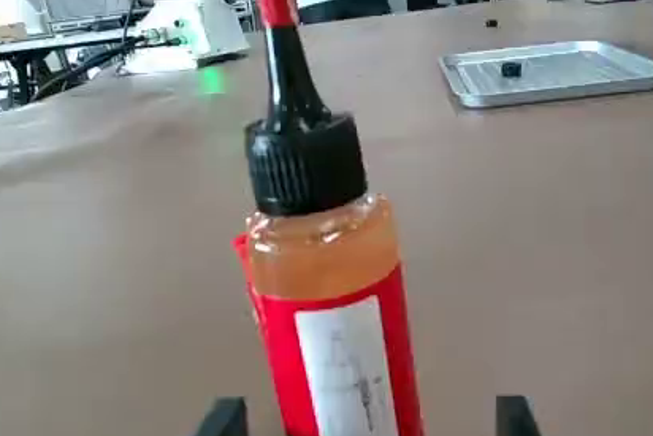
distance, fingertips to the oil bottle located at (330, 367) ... 1.6 in
